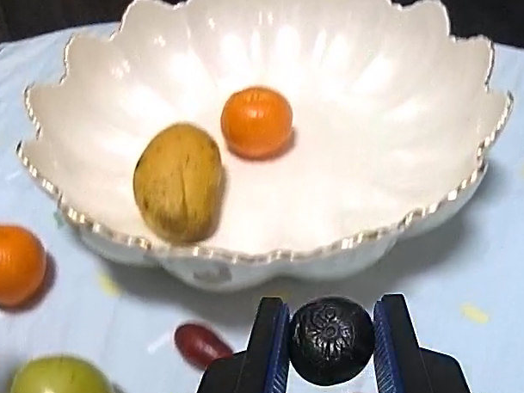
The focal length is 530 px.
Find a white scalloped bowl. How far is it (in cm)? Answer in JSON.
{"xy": [391, 89], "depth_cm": 36.5}
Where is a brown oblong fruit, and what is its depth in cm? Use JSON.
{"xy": [178, 181], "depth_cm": 27.1}
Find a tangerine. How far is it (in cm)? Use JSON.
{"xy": [255, 120], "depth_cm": 31.3}
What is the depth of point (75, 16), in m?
0.680
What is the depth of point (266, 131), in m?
0.315
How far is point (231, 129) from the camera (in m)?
0.317
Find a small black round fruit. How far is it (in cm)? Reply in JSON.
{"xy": [333, 342], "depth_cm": 11.4}
